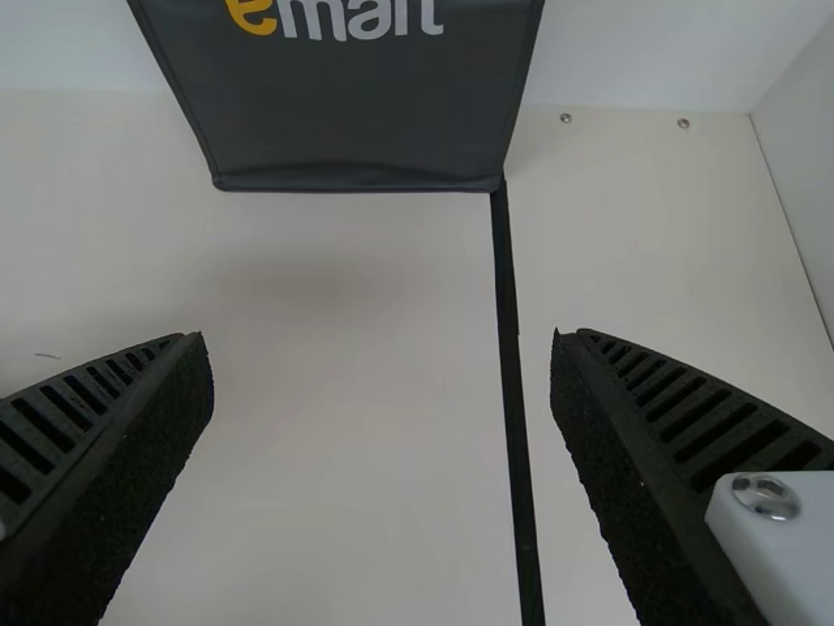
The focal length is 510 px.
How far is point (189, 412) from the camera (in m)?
0.105
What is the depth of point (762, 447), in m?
0.076
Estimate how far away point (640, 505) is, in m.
0.073
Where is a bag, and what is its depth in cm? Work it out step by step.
Location: (302, 94)
Endpoints: (176, 95), (520, 95)
Size in pixels = 520 - 176 = 344 px
Physical size ~ 28.9 cm
Depth = focal length * physical size / size in pixels = 510 * 28.9 / 344 = 42.8 cm
